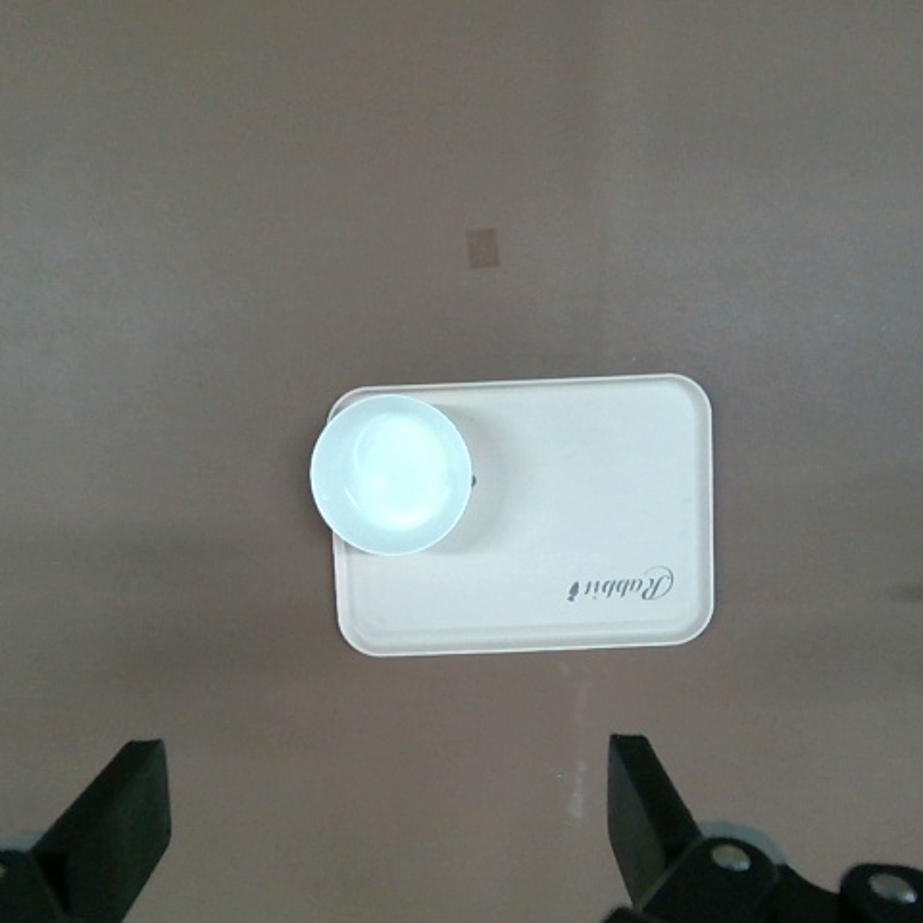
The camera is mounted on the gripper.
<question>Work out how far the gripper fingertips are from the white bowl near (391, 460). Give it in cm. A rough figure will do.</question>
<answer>43 cm.</answer>
